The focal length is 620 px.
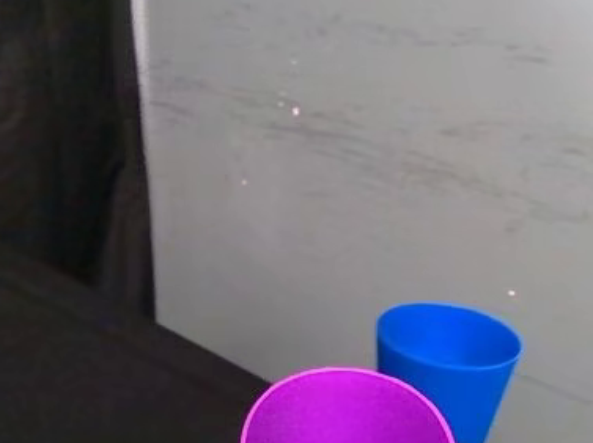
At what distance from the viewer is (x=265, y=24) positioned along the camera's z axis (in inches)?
31.97

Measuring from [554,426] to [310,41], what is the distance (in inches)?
20.76

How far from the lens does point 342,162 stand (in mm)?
775

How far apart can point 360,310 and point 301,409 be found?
0.649 m

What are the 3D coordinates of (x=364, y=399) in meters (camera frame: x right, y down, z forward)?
(0.018, 0.048, 0.163)

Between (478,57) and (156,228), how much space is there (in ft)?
2.033

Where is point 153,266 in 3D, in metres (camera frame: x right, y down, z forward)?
(-0.249, 0.079, 1.077)

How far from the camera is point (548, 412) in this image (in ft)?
2.167

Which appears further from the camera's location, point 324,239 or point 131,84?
point 131,84

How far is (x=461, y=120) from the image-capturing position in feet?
2.170

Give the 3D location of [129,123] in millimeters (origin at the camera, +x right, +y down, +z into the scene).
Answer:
(-262, -153, 990)

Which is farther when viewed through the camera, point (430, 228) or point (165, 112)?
point (165, 112)

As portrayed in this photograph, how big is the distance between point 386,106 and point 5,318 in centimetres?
46.5

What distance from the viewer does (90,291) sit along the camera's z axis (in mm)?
674

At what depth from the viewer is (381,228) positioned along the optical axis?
0.756 m

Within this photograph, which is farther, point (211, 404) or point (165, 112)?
point (165, 112)

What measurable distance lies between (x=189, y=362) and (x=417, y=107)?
36.9 cm

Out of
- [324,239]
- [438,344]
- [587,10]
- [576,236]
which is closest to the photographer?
[438,344]

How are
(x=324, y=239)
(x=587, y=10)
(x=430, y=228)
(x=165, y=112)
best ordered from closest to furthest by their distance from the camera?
(x=587, y=10) → (x=430, y=228) → (x=324, y=239) → (x=165, y=112)

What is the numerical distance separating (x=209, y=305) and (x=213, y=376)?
0.473 meters

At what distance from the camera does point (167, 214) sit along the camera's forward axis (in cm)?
102.9

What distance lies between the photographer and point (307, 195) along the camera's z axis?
0.822 meters

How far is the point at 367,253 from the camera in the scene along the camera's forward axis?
77.7 cm
